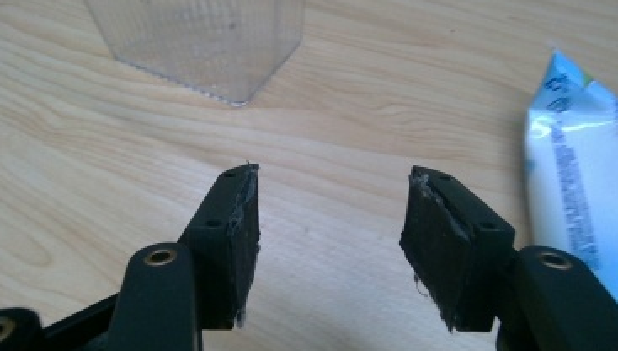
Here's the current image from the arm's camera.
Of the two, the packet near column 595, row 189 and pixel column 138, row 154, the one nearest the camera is the packet near column 595, row 189.
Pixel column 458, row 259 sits 75 millimetres from the camera.
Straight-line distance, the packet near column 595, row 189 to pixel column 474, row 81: 105 millimetres.
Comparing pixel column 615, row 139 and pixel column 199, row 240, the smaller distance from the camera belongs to pixel column 199, row 240.
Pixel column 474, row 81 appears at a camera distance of 231 millimetres.
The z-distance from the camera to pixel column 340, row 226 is 166 millimetres.
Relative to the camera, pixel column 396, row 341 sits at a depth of 139 millimetres.
